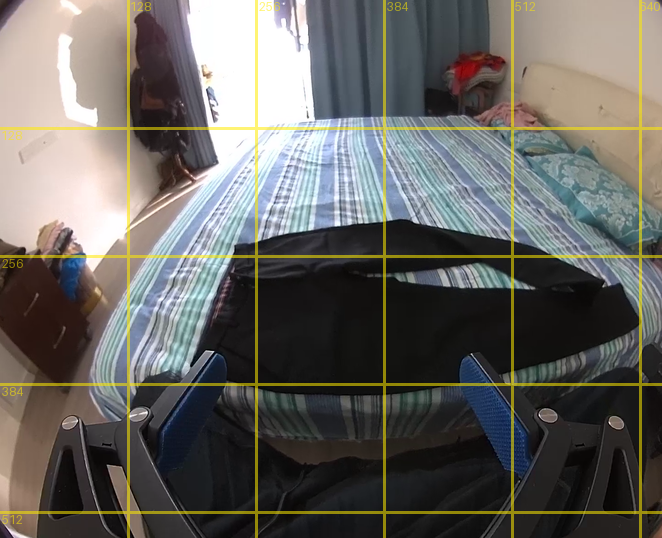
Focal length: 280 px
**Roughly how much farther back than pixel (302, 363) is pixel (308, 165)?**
Looks like 66.1 cm.

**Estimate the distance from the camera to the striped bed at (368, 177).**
It's roughly 94.8 cm from the lens.

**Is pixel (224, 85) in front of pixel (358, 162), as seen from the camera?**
Nope.

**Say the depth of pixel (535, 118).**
Around 113.9 cm.

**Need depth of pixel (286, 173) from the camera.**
The depth is 102.6 cm.

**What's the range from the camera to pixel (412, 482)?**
Looks like 24.6 cm.

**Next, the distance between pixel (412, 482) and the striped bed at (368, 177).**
~90.3 cm

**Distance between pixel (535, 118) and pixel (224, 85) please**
About 324.7 cm, straight-line.

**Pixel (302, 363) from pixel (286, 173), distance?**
roughly 81.1 cm

